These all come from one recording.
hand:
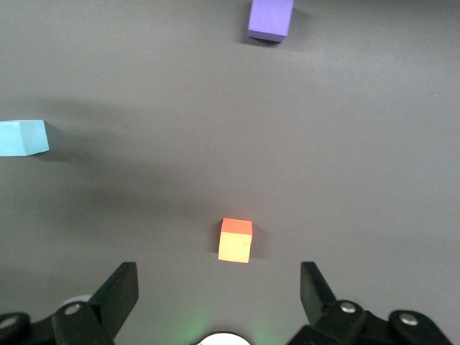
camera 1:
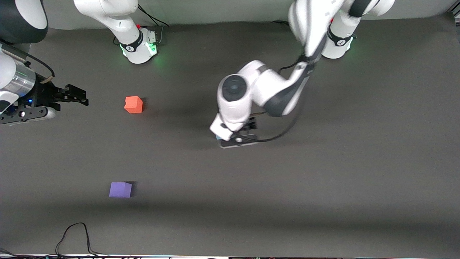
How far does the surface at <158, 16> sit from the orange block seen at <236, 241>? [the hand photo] approximately 432 millimeters
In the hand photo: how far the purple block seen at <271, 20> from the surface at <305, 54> approximately 96 millimeters
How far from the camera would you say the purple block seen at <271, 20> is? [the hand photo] approximately 433 millimeters
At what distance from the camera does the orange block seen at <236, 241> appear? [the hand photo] approximately 535 millimeters
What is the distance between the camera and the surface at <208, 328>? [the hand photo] approximately 660 millimeters
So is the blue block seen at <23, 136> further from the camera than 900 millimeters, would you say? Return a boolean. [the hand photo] false
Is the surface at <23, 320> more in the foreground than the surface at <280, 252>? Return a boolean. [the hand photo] true
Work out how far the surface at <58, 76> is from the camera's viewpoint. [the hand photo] approximately 521 millimeters
